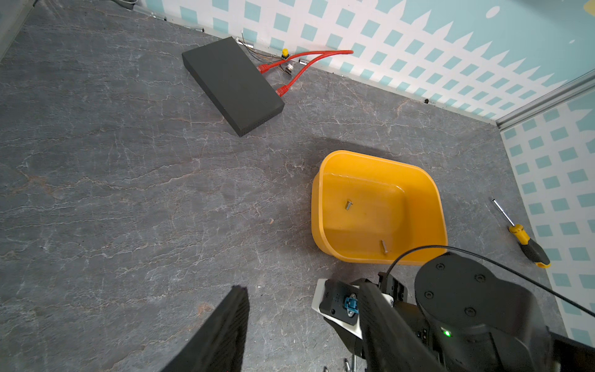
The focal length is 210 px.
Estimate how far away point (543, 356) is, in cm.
13.2
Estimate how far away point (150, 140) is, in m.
0.312
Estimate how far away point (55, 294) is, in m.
0.231
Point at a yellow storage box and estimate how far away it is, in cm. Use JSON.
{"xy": [376, 205], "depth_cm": 40.8}
